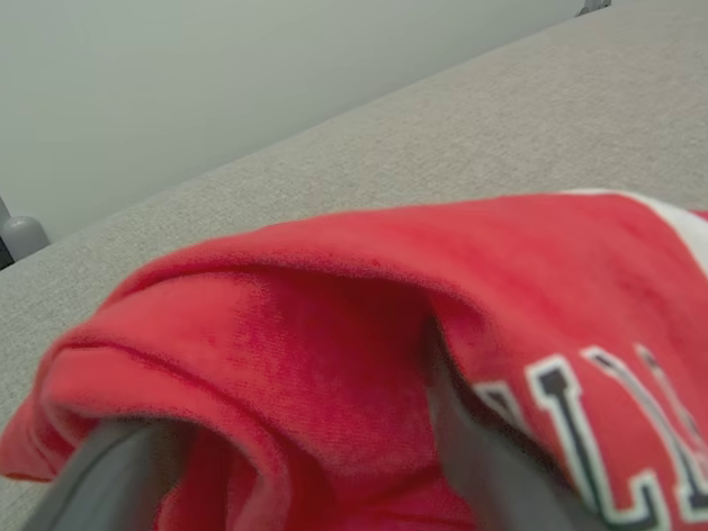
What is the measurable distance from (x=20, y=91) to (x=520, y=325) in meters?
0.577

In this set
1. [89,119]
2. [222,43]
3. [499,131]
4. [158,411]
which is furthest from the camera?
[222,43]

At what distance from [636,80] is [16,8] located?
1.664ft

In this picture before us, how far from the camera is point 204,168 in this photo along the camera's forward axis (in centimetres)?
68.7

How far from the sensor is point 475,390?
7.9 centimetres

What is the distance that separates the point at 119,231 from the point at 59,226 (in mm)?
338

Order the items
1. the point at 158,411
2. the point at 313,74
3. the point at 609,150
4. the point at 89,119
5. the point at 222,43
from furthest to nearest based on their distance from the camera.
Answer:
the point at 313,74 → the point at 222,43 → the point at 89,119 → the point at 609,150 → the point at 158,411

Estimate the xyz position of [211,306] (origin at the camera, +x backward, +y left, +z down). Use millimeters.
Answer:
(-84, 22, 6)

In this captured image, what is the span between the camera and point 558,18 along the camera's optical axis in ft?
3.411

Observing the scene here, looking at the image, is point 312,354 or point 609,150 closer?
point 312,354

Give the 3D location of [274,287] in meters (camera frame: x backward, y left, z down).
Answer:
(-0.088, 0.013, 0.004)

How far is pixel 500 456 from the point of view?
0.242 feet

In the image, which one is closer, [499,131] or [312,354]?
[312,354]

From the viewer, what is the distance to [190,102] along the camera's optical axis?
2.086 ft

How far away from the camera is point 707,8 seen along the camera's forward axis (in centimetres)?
52.1

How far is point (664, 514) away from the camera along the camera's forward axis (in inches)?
2.65

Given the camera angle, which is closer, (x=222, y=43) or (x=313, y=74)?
(x=222, y=43)

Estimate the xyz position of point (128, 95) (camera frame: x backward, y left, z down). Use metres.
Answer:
(-0.582, 0.239, -0.181)

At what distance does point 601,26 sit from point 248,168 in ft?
1.174

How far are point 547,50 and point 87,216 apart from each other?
496 millimetres

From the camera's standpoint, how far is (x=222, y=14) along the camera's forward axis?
612 millimetres

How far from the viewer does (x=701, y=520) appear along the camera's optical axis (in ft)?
0.223

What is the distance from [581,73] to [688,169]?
0.474 feet
